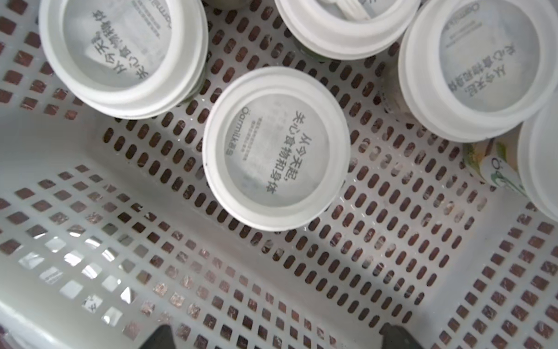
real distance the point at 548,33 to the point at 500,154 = 0.064 m
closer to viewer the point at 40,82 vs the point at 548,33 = The point at 548,33
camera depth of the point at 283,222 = 0.145 m
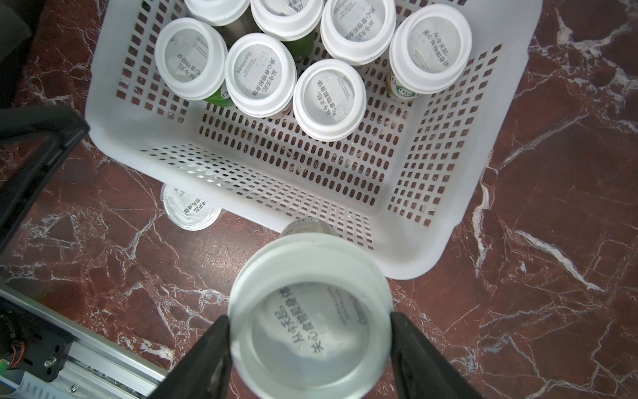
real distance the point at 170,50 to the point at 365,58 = 0.195 m
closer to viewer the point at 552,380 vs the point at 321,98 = The point at 321,98
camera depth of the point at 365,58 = 0.217 m
